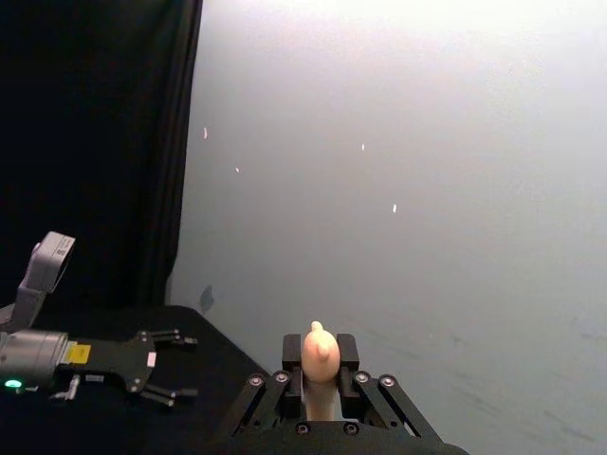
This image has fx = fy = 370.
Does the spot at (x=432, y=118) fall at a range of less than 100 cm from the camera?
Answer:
Yes.
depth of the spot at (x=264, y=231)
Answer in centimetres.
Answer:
75.3 cm.
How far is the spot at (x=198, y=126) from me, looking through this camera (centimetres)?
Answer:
99.0 cm.
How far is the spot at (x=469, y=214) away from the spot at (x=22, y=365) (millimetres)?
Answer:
514 mm.
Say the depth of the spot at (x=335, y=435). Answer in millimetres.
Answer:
99 mm.
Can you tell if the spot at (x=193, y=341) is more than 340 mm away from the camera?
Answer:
Yes.
